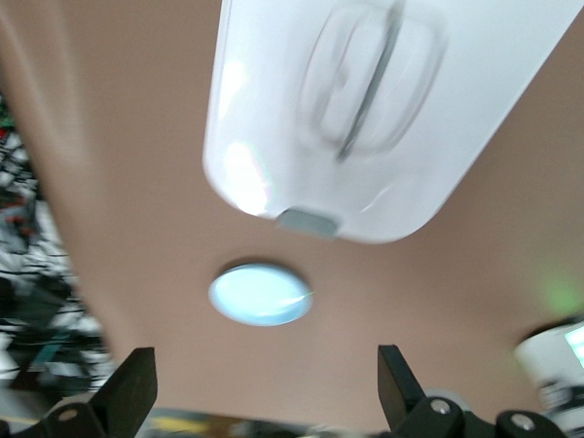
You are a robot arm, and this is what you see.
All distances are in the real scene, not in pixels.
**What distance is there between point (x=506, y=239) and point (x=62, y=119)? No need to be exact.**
approximately 693 millimeters

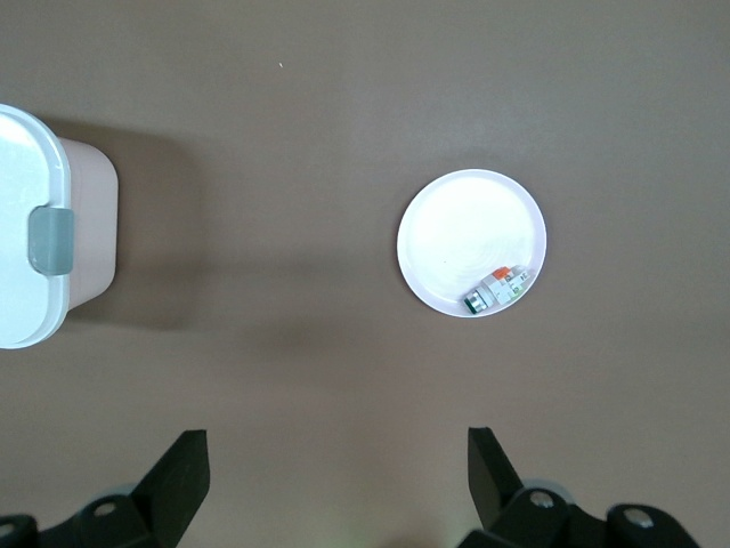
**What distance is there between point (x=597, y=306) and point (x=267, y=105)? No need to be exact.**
approximately 498 millimeters

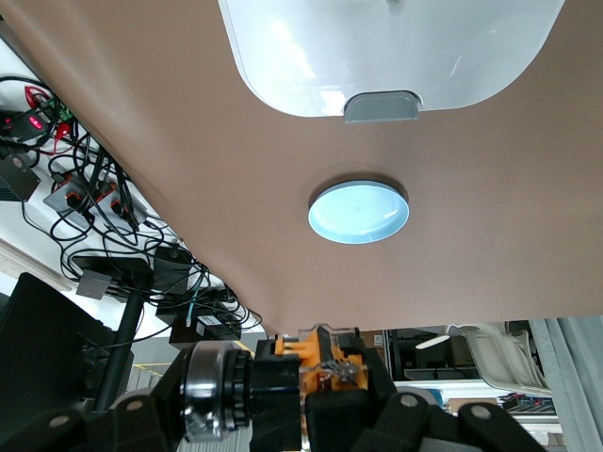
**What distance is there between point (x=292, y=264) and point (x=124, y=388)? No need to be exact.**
approximately 527 millimeters

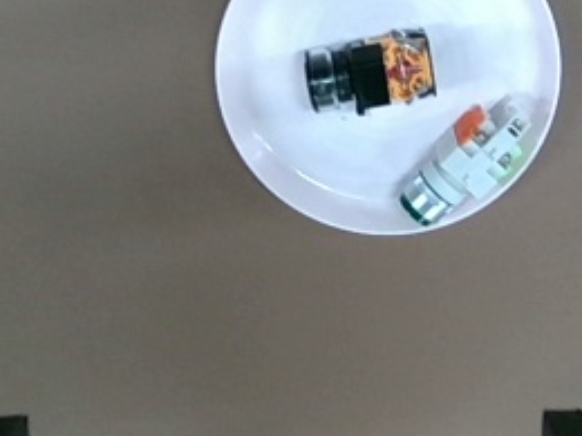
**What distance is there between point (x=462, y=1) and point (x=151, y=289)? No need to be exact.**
approximately 258 millimeters

